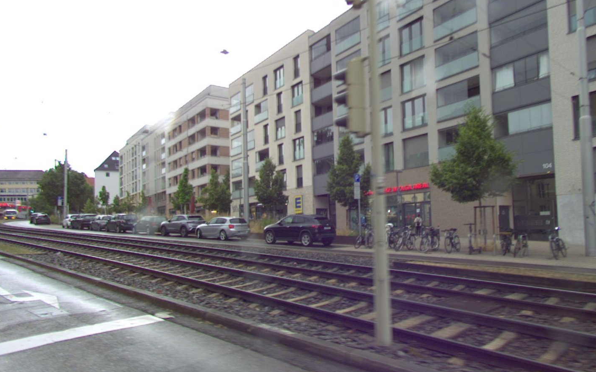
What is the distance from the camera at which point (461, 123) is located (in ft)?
60.3

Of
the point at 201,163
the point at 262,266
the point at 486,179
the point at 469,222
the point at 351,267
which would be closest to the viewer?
the point at 351,267

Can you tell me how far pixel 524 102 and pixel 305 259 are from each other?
18830 millimetres

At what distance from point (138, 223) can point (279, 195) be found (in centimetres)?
1132

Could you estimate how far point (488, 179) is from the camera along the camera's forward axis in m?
18.4

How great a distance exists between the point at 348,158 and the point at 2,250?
18.6 m

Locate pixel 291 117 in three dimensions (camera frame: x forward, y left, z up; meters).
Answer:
(45.31, 0.63, 7.07)

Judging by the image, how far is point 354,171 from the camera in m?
22.1

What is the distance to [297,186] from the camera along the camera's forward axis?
44.1 meters

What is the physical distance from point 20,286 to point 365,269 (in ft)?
24.7

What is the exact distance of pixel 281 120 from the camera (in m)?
47.0

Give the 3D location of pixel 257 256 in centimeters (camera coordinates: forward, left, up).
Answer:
(1268, 121, -206)

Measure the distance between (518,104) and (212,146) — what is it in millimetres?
53650

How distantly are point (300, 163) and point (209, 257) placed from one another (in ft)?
99.8

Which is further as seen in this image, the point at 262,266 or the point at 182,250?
the point at 182,250

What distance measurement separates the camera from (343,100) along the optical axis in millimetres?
4774

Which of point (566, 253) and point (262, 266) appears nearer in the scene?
point (262, 266)

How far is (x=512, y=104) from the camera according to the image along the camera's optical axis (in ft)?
82.6

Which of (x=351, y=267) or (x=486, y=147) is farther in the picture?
(x=486, y=147)

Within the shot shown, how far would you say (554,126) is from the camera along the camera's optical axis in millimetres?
22797

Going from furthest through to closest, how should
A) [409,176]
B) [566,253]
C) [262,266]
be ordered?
[409,176] > [566,253] > [262,266]

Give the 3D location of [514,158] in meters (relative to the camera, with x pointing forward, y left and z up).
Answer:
(18.70, -9.87, 1.22)

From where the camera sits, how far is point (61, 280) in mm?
8743
